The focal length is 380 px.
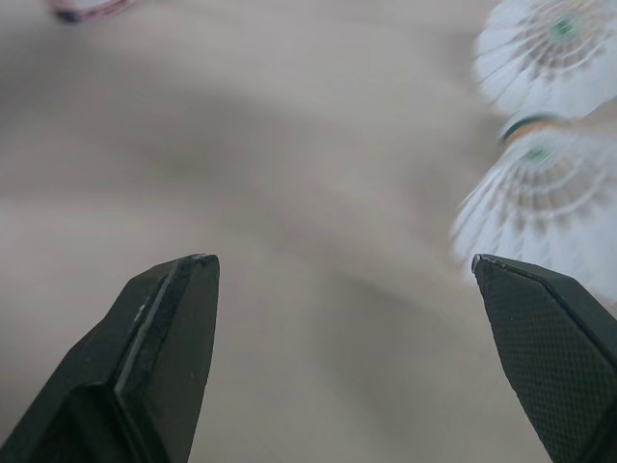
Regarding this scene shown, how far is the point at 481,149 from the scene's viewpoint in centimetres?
15.3

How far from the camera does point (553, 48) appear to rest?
182mm

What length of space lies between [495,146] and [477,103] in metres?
0.027

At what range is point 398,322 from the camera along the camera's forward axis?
10.9cm

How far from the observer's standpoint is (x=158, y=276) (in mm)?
74

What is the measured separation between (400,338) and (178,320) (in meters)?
0.063

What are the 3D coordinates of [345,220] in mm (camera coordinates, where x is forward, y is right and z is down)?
(138, 13, -5)

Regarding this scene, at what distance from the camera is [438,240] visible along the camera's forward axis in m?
0.130

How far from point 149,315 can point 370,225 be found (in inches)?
3.49

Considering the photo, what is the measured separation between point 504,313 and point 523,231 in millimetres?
61

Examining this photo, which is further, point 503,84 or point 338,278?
point 503,84

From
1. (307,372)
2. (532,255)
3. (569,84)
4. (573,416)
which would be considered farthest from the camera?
(569,84)

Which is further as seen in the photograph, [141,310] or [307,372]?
[307,372]

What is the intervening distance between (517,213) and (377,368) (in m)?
0.082

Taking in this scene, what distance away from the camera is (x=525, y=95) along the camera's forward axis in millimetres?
169

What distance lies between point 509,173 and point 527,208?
0.017m

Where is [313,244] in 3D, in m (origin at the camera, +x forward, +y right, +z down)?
(0.133, 0.001, 0.004)

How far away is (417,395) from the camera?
0.089 m

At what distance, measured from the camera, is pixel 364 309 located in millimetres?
114

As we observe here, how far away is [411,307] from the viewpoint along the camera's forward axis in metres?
0.112

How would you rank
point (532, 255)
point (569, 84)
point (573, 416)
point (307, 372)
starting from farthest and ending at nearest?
point (569, 84) → point (532, 255) → point (307, 372) → point (573, 416)

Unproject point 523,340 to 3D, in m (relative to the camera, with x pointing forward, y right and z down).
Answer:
(0.078, 0.044, 0.022)

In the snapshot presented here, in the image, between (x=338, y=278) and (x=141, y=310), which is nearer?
(x=141, y=310)
